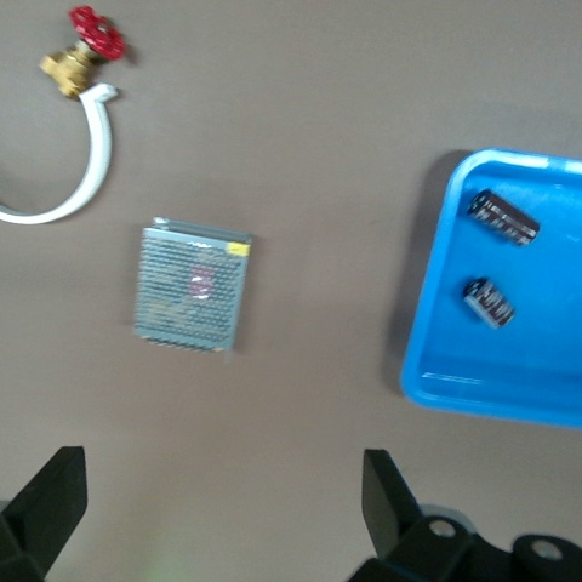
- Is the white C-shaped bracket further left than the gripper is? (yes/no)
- yes
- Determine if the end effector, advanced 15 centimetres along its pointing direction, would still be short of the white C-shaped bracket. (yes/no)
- yes
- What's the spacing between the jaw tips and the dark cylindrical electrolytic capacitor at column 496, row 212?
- 38.7 centimetres
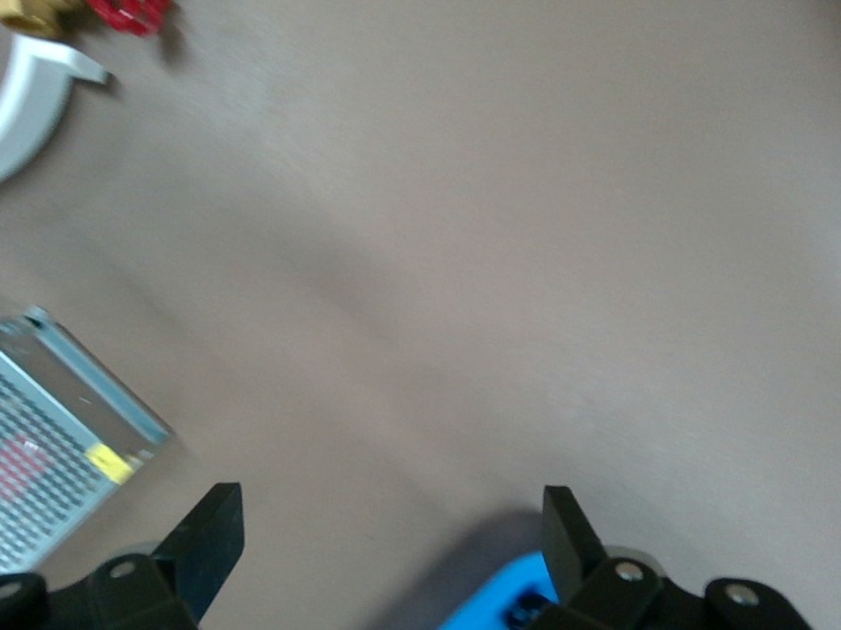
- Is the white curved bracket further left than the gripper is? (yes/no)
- yes
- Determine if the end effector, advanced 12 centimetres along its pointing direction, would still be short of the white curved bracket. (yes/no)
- no
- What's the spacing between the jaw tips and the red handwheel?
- 24.2 centimetres
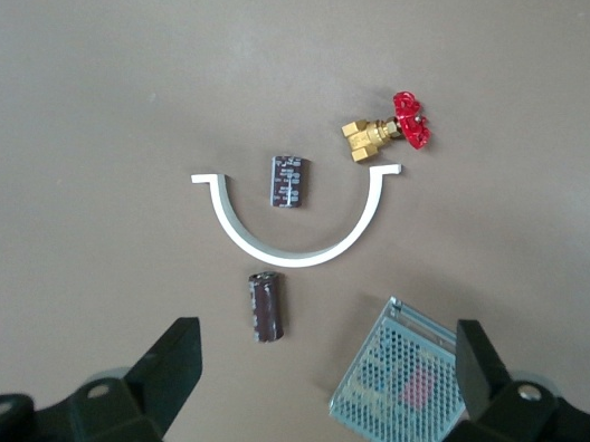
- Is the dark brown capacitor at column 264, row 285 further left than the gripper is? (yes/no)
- yes
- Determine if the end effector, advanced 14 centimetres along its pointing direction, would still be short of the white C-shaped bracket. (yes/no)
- yes
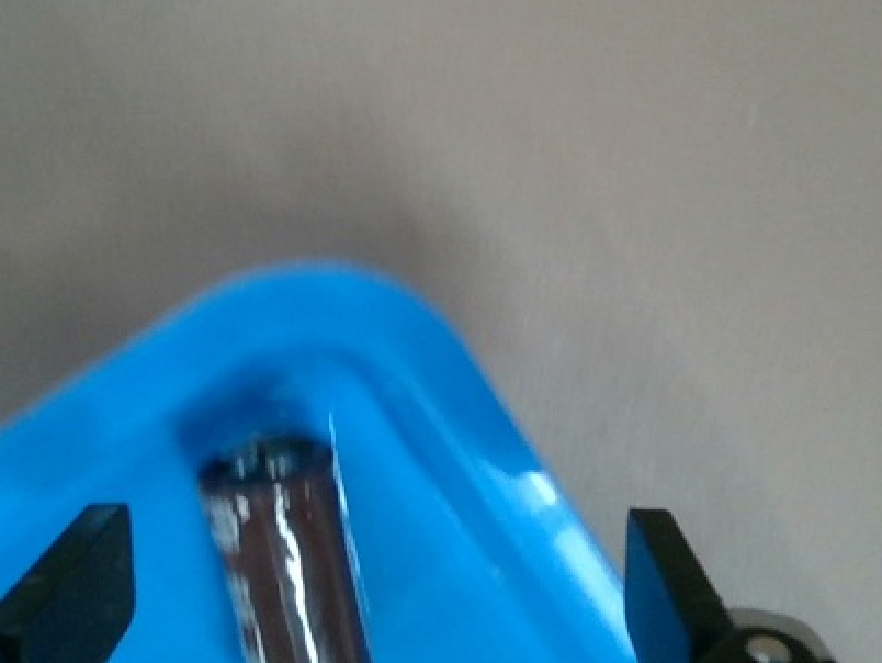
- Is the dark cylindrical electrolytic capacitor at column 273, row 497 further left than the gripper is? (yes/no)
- yes
